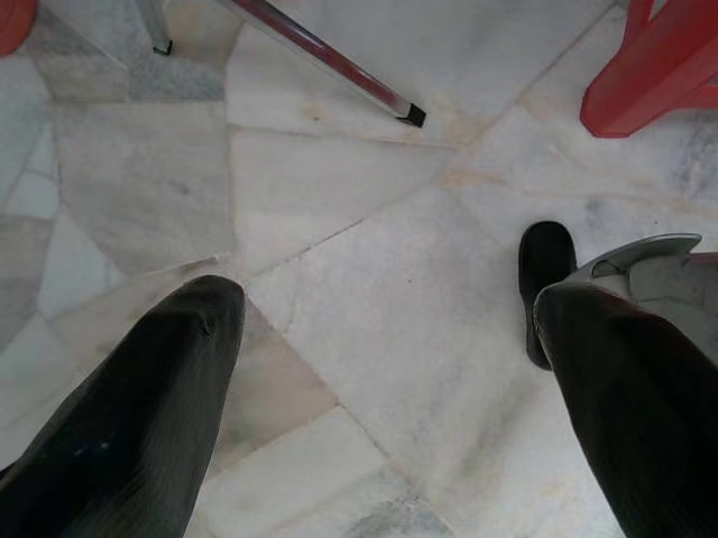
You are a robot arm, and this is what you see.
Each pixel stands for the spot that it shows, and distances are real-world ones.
From the point at (590, 102) to the point at (231, 109) it is 500 mm.
The point at (590, 102) lies at roughly 575 mm from the camera.
In camera coordinates, the point at (231, 109) has a depth of 687 mm.
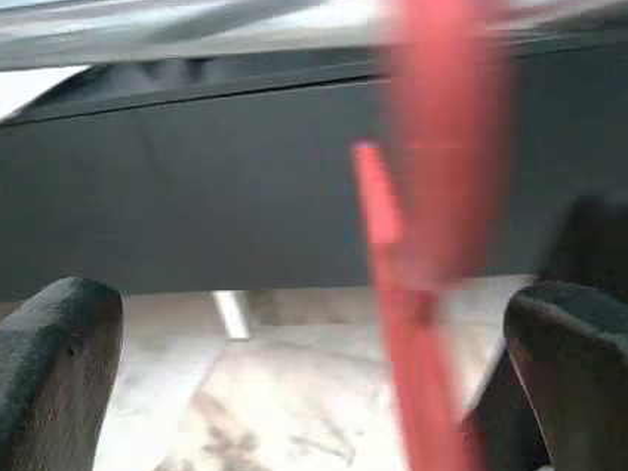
From the point at (194, 421) to the point at (618, 396) it is 1011 mm.
The point at (194, 421) lies at roughly 1007 mm from the camera.
In camera coordinates, the point at (553, 366) has a depth of 86 mm.
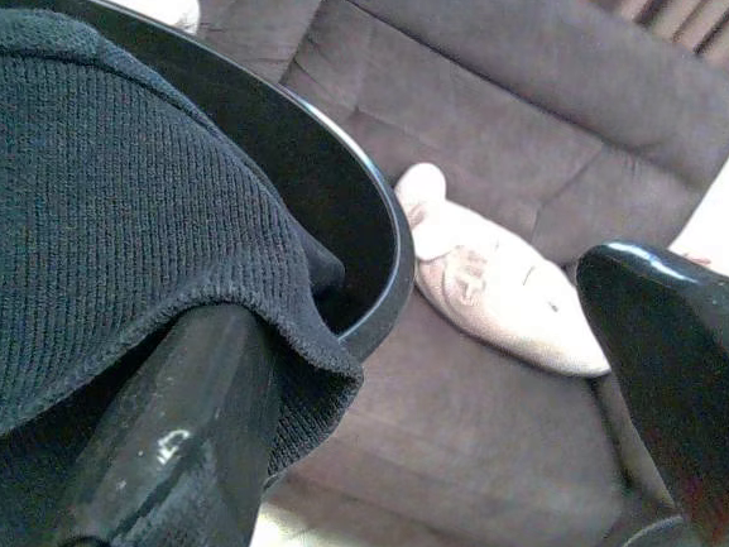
From the point at (605, 15) to the point at (513, 132) it is 281 mm.
The point at (340, 58) lies at roughly 951 mm from the camera.
In camera coordinates, the point at (605, 15) has a depth of 972 mm.
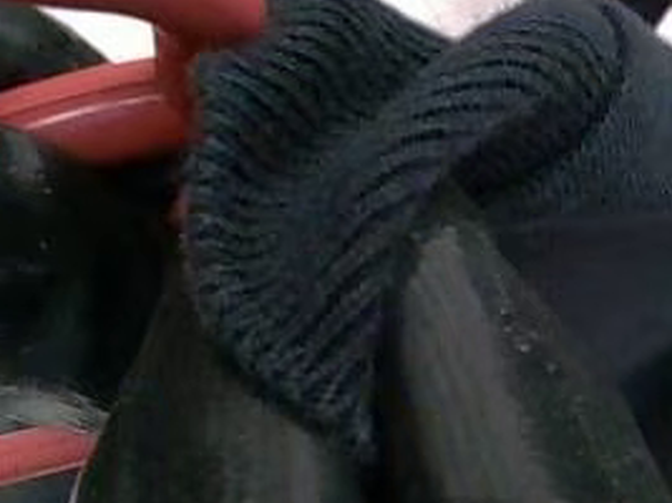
From the point at (532, 303) to the point at (542, 182) it is 25 mm.
The point at (542, 182) lies at roughly 88 mm from the camera.
In camera coordinates, the point at (215, 187) has a depth of 67 mm.
